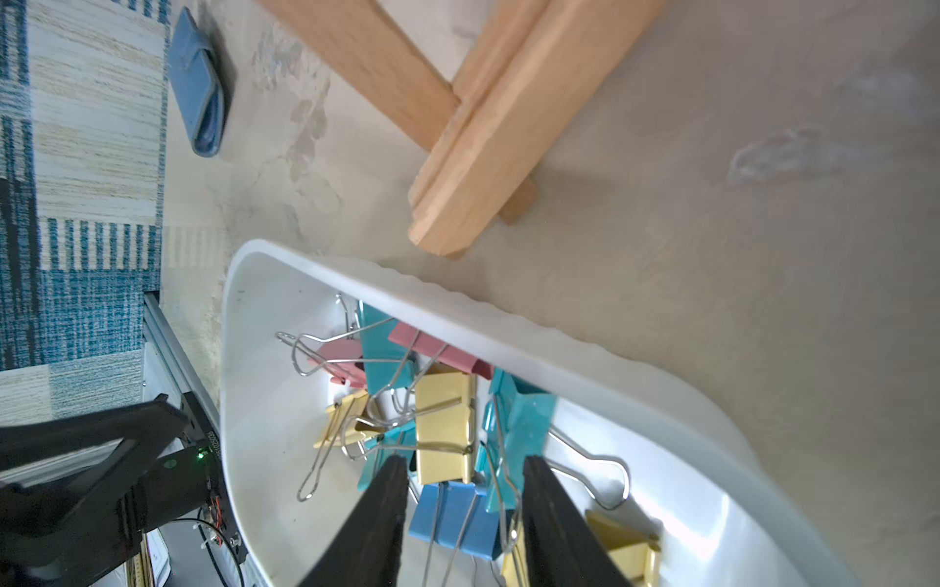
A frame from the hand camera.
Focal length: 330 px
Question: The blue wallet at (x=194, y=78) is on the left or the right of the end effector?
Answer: left

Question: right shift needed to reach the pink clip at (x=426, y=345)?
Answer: no

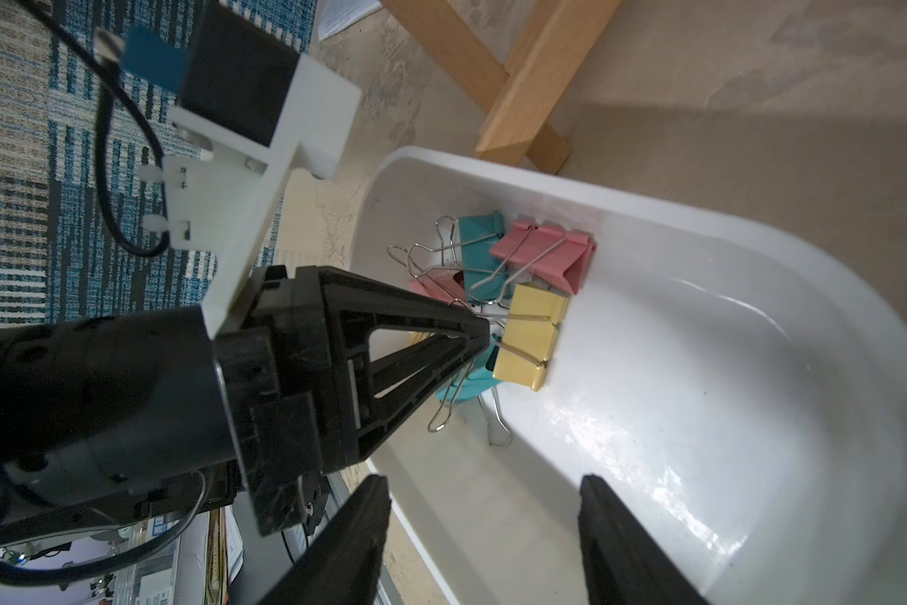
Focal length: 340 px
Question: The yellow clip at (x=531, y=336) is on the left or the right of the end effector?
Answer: right

